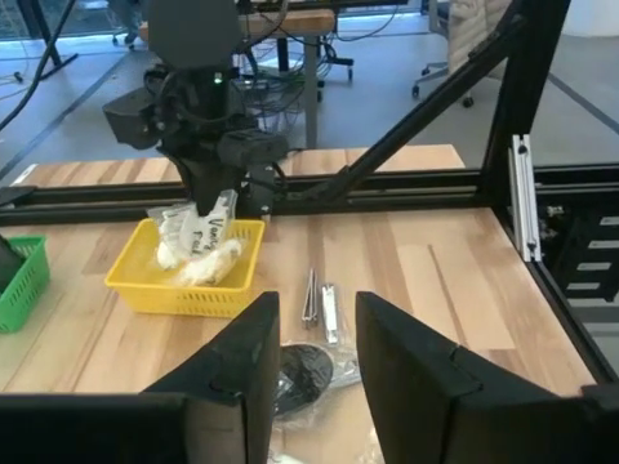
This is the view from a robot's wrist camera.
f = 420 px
farther one between pixel <591, 364> and pixel <41, 221>	Pixel <41, 221>
true distance pixel <433, 348> to pixel <41, 221>	667 mm
camera-to-pixel <410, 378> distance	72 mm
larger camera distance pixel <458, 49> or pixel <433, 348>	Pixel <458, 49>
pixel <451, 197> range from camera	583 mm
camera-to-pixel <599, 62> distance	3346 mm
